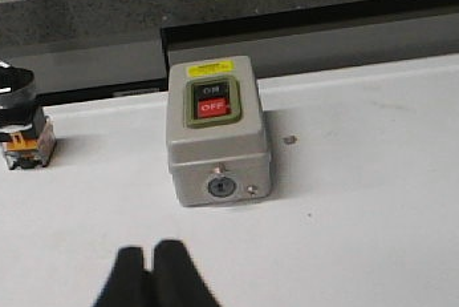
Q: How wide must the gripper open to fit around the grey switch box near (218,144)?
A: 56 millimetres.
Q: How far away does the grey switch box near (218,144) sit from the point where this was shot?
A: 368 millimetres.
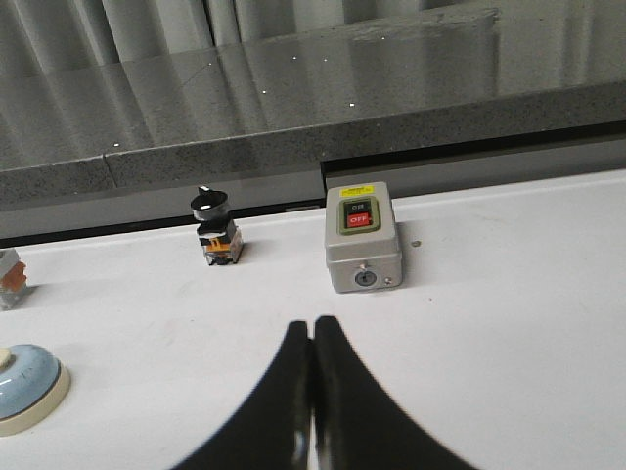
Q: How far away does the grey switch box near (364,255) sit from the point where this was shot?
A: 372 millimetres.
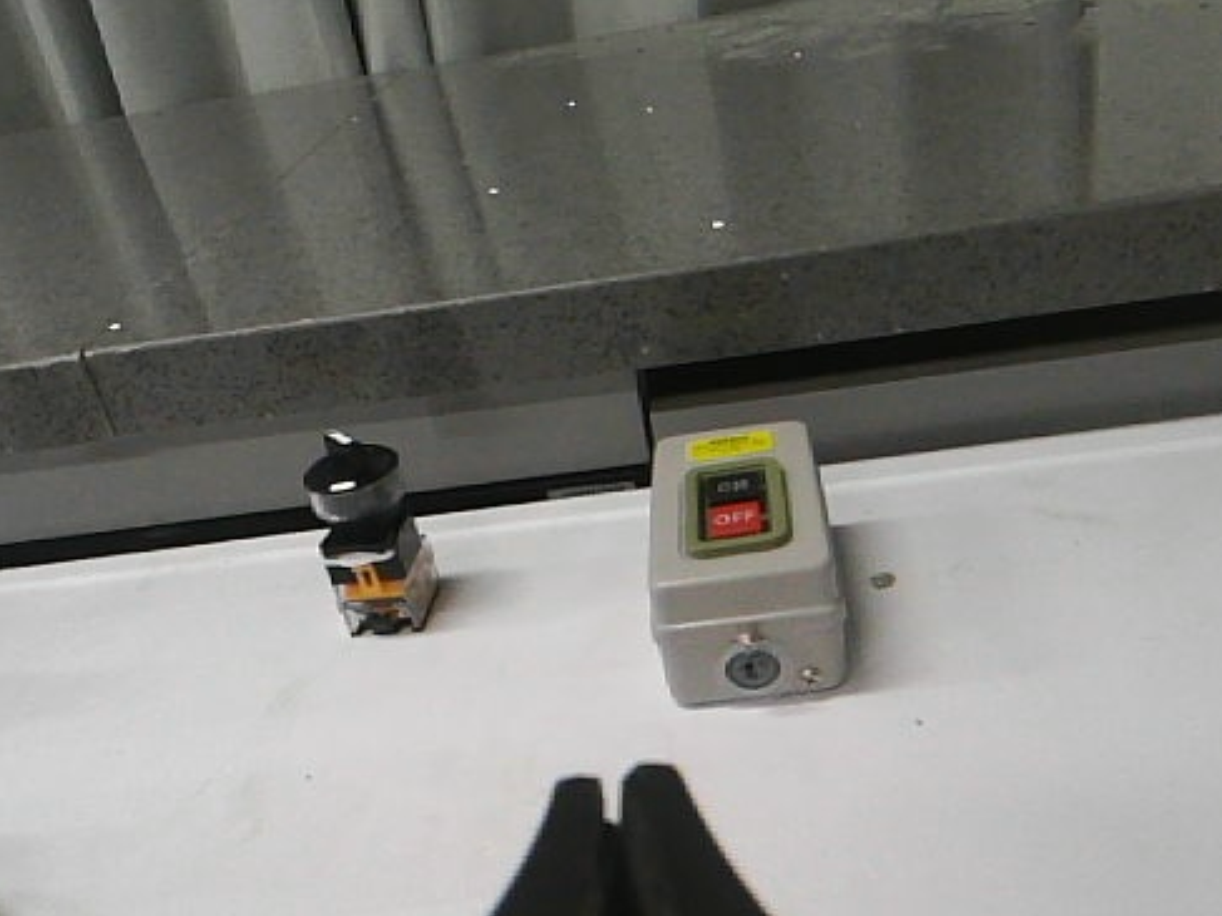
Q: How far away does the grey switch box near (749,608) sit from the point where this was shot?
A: 372 millimetres.
